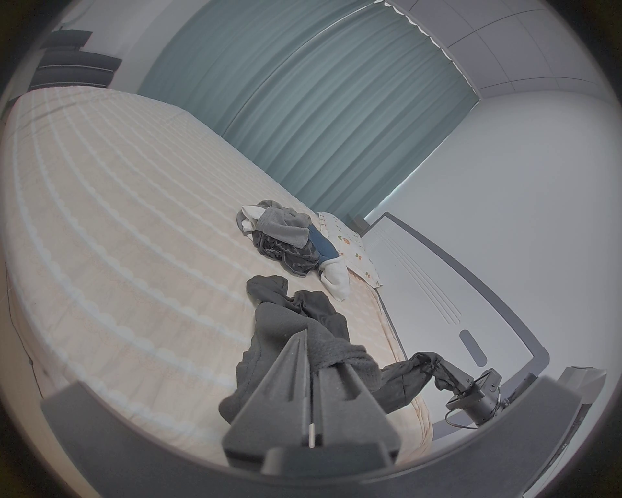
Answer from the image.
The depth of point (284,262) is 0.49 m.
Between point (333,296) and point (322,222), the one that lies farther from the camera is point (322,222).
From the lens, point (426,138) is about 1.36 m away.
